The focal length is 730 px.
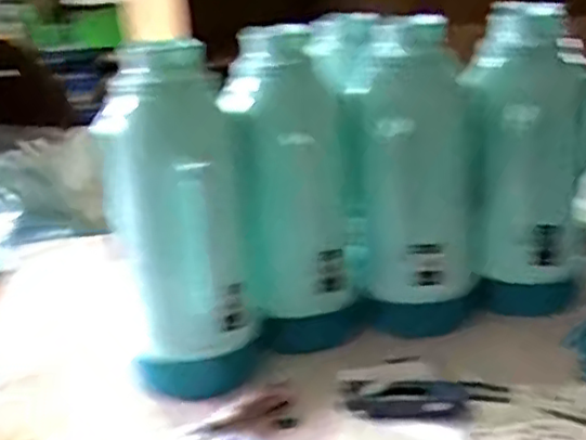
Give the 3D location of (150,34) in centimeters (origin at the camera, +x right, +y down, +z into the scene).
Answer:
(-48.2, -62.7, 246.5)

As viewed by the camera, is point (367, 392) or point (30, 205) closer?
point (367, 392)

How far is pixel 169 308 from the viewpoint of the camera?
82.3cm

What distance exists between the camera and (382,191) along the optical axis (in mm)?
996

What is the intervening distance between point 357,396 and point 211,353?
17.0 cm

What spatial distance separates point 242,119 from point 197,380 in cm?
30.7

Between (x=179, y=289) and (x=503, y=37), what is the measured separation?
1.973ft

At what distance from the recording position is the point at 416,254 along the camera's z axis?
0.91 m

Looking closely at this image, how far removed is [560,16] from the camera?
1.04 meters

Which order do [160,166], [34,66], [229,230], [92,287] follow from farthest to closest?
1. [34,66]
2. [92,287]
3. [229,230]
4. [160,166]

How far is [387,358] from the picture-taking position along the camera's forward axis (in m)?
0.94

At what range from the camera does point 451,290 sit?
3.019 feet

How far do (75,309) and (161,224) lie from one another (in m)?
0.34

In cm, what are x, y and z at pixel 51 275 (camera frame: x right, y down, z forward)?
(-36.8, 8.5, 111.4)

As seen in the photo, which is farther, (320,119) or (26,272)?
(26,272)

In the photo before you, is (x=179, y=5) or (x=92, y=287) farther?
(x=179, y=5)

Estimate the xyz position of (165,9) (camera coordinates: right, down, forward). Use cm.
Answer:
(-40.0, -65.9, 228.5)

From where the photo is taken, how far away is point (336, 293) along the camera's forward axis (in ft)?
3.19

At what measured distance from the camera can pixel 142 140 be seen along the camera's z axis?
0.78 meters

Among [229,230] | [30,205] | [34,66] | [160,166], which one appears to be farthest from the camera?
[34,66]

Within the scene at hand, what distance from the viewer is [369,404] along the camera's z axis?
2.572ft

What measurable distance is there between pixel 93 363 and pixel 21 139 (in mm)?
1117

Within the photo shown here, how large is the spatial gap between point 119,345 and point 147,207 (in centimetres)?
28.3
